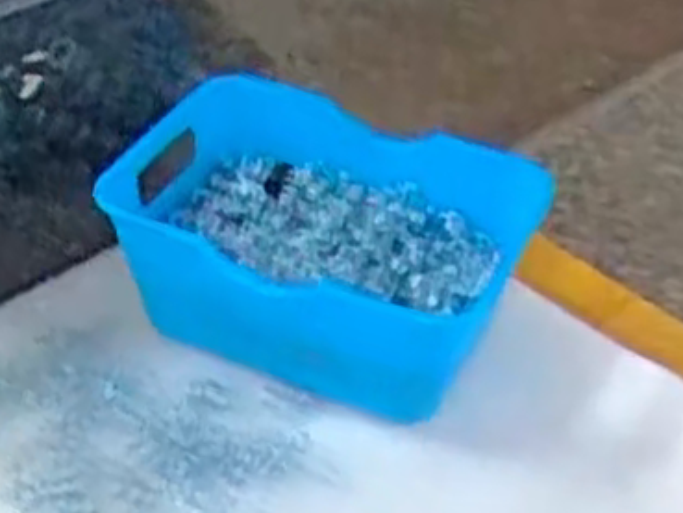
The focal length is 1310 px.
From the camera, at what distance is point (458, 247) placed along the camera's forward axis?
1.660 ft

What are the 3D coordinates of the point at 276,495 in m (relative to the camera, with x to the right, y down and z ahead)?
(-0.022, 0.082, 0.450)

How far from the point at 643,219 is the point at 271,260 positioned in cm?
91.2

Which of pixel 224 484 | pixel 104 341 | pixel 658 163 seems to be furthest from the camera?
pixel 658 163

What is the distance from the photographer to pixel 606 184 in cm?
135.4

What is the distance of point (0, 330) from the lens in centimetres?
49.8

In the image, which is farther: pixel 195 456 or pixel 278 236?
pixel 278 236

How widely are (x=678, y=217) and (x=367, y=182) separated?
889 millimetres

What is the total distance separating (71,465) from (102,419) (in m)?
0.022

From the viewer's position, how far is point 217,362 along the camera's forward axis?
0.493 meters

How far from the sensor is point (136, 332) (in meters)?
0.499

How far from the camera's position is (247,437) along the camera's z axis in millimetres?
468

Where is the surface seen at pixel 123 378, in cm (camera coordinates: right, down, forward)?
(-8.0, 4.5, 48.3)

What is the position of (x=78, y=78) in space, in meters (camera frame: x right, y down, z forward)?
(-0.100, -0.068, 0.498)

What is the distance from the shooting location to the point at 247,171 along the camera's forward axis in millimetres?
528

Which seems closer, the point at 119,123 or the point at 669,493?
the point at 669,493

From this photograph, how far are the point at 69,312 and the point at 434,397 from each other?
0.146 meters

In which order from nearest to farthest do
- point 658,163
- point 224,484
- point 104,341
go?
point 224,484
point 104,341
point 658,163

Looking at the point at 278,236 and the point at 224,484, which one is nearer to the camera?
the point at 224,484

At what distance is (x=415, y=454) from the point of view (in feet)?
1.555

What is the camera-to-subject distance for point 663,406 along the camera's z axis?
49.2 centimetres

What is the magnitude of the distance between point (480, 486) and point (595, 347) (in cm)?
8.4

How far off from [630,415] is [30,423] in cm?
21.9
